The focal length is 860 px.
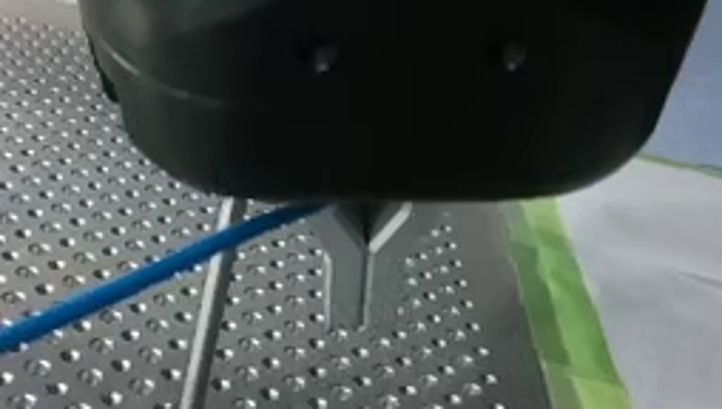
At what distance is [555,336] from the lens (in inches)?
17.43

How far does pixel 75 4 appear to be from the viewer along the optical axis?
2.277 feet

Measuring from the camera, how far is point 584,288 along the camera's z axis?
1.635 feet

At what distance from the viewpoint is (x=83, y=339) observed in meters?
0.338

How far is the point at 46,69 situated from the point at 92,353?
0.294 meters

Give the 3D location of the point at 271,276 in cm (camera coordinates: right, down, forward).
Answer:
(-4.4, 3.5, 41.8)

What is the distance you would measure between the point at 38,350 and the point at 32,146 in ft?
0.583

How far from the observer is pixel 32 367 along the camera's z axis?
1.049ft

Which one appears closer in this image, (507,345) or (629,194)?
(507,345)

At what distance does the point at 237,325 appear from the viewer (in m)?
0.376

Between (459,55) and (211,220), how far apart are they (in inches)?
14.88

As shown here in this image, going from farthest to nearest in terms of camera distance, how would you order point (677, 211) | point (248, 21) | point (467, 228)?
point (677, 211), point (467, 228), point (248, 21)

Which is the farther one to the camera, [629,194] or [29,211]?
[629,194]

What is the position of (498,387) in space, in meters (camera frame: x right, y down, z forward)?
(0.062, 0.082, 0.389)

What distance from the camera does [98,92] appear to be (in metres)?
0.557

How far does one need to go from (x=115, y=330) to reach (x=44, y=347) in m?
0.031

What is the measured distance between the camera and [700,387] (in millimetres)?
445

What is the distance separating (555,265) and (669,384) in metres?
0.100

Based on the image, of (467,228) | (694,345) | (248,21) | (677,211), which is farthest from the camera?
(677,211)

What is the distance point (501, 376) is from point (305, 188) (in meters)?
0.324

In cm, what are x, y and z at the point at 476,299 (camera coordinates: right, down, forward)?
(6.0, 5.0, 45.2)

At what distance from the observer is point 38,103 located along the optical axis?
0.516 metres

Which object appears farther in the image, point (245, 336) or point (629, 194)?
point (629, 194)
